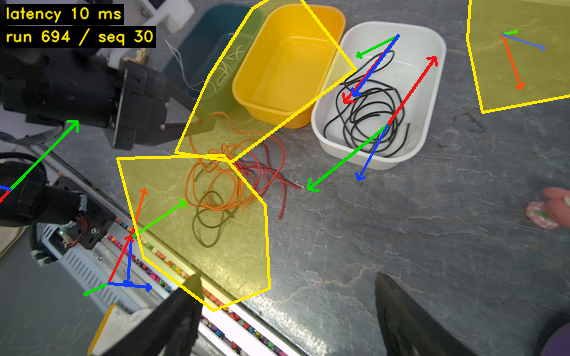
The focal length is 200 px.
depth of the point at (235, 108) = 17.2 in
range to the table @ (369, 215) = 12.4 in
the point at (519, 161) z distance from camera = 11.9 in
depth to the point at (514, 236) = 10.7 in
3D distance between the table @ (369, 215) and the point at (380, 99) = 8.1 in
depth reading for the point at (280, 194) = 13.9 in
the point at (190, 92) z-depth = 18.6 in
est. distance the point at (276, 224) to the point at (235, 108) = 9.9 in
